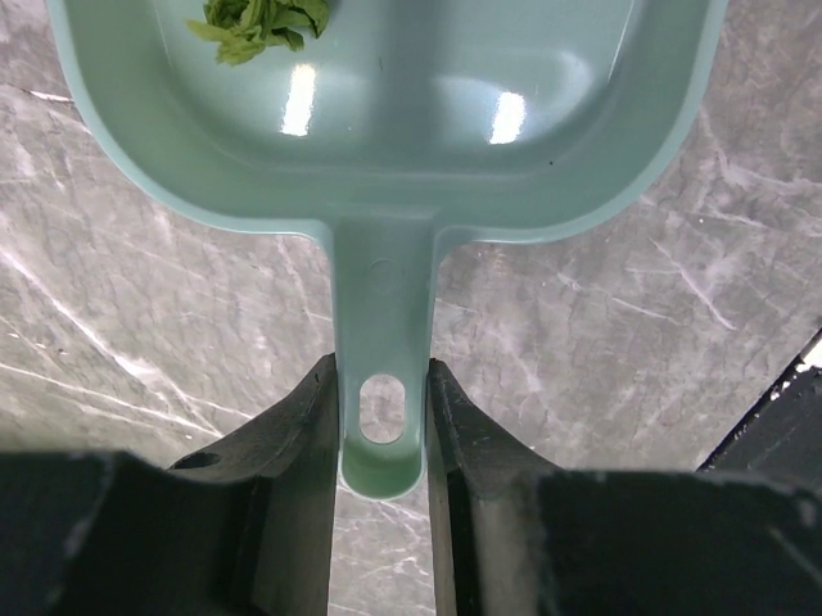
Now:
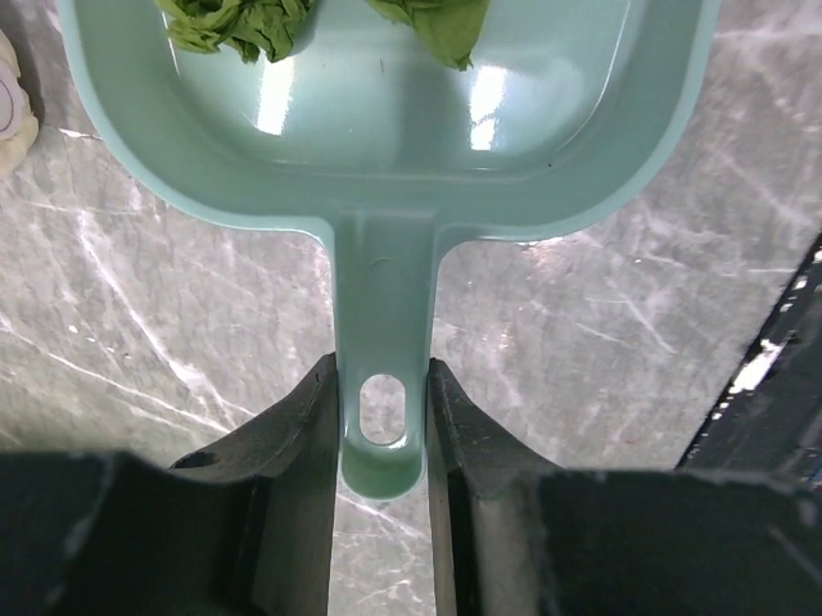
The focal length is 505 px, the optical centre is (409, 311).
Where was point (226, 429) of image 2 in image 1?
[196, 425]
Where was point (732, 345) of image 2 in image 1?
[807, 318]
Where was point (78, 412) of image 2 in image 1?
[20, 412]
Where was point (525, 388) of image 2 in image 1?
[547, 372]
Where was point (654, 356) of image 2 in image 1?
[707, 333]
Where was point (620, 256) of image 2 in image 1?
[679, 215]
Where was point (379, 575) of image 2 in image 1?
[383, 554]
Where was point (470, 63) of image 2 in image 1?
moved
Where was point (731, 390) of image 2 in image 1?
[798, 368]
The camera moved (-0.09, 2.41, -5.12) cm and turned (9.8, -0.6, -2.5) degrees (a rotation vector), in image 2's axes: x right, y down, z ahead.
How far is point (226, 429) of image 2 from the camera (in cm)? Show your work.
Same point in image 1: (196, 425)
Lens distortion: small
With the camera's turn undone = (196, 425) rotated by (-9.8, 0.6, 2.5) degrees = (184, 510)
Shift in y = 510 - 429 = 81 px
Pixels from centre = 510 - 311 = 199 px
Depth = (focal length * move down - pixels from centre * move ahead) / shift = (505 * 2.41 - 199 * (-5.12)) / 81 = (1217.05 - (-1018.88)) / 81 = 2235.93 / 81 = 27.6 cm
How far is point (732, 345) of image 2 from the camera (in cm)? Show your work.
Same point in image 1: (807, 318)
Lens distortion: small
With the camera's turn undone = (807, 318) rotated by (-9.8, 0.6, 2.5) degrees = (821, 424)
Shift in x = 821 - 732 = 89 px
Pixels from centre = 821 - 409 = 412 px
Depth = (focal length * move right - pixels from centre * move ahead) / shift = (505 * (-0.09) - 412 * (-5.12)) / 89 = (-45.45 - (-2109.44)) / 89 = 2063.99 / 89 = 23.2 cm
